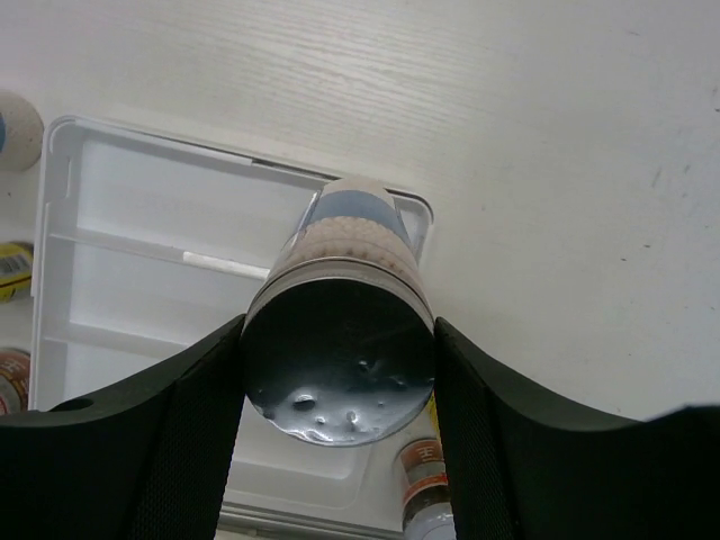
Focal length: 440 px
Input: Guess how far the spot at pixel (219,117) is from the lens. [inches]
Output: ~13.0 inches
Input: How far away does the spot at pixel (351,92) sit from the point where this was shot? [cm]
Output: ~32.8 centimetres
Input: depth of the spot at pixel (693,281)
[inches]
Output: ~14.5 inches
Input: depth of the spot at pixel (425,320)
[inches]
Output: ~4.8 inches
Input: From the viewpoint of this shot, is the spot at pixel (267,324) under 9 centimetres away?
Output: no
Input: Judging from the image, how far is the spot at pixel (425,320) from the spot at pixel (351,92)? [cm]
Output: ~25.6 centimetres
